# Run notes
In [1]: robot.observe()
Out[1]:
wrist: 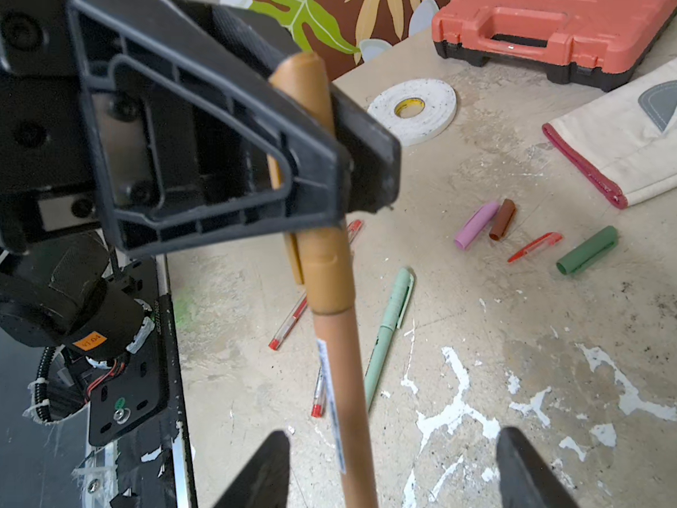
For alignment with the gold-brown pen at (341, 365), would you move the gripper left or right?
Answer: I'm going with left.
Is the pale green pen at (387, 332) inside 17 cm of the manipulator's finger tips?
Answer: no
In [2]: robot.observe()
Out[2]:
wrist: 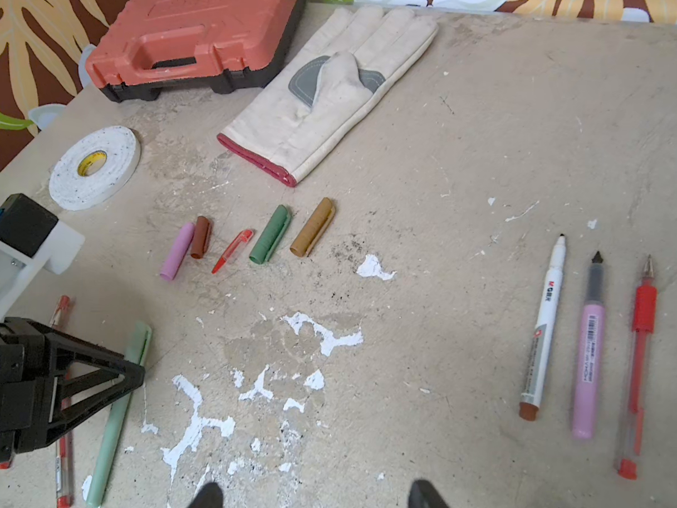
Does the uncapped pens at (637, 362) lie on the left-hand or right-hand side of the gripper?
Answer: Right for the uncapped pens at (637, 362).
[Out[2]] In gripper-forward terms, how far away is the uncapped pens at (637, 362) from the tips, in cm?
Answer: Around 12.3 cm to go.
